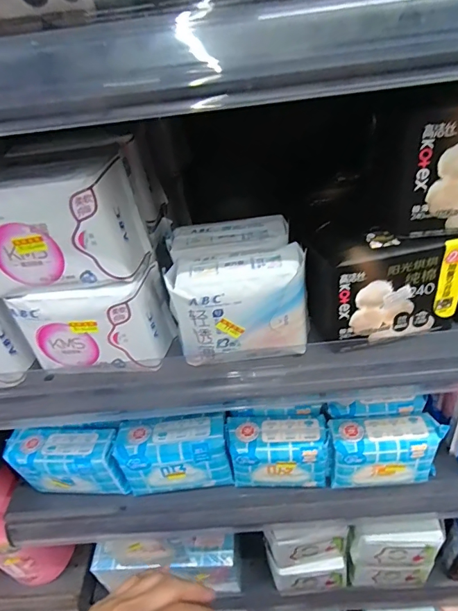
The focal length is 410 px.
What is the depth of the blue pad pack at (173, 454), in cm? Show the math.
Opposite edges: (113, 458), (225, 444)
Actual span ≈ 13.5 cm
Span in the image = √((225 − 113)² + (458 − 444)²) = 113 px
Depth = focal length × actual span / span in the image = 410 × 13.5 / 113 = 49.0 cm
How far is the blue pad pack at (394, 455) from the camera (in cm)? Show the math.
Opposite edges: (330, 439), (448, 430)
Actual span ≈ 13.3 cm
Span in the image = √((448 − 330)² + (439 − 430)²) = 118 px
Depth = focal length × actual span / span in the image = 410 × 13.3 / 118 = 46.2 cm
